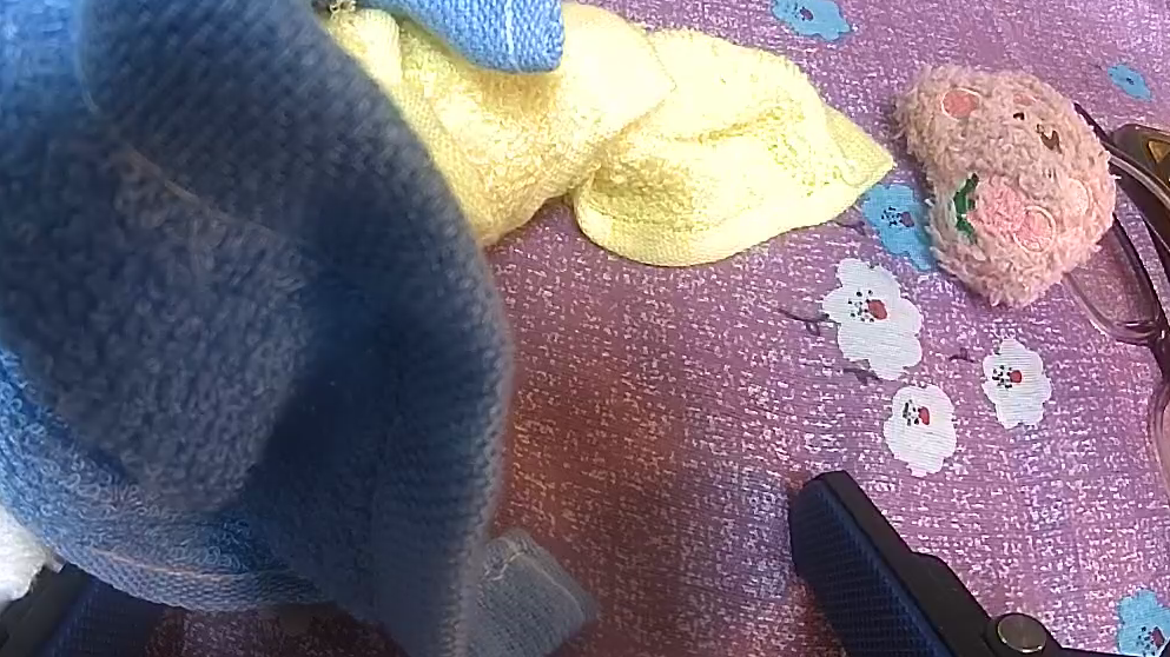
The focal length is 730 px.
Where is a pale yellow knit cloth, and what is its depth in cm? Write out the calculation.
Location: (669, 150)
Endpoints: (591, 239), (617, 16)
Size in the image = √((617 - 591)² + (239 - 16)²) = 225 px
Actual size ≈ 4.5 cm
Depth = focal length · actual size / size in the image = 730 · 4.5 / 225 = 14.6 cm
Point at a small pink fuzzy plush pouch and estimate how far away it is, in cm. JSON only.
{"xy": [1011, 185], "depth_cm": 12.8}
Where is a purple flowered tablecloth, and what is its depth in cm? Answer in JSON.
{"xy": [740, 396], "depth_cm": 12.6}
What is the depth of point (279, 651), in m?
0.101
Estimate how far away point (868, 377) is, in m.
0.127
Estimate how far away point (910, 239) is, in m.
0.146
